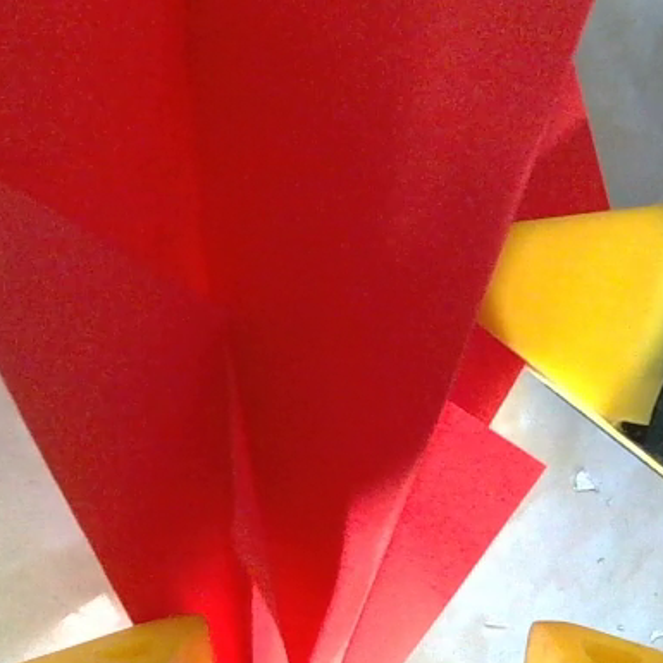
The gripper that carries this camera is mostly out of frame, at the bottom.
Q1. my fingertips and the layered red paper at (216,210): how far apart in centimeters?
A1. Approx. 6.4 cm

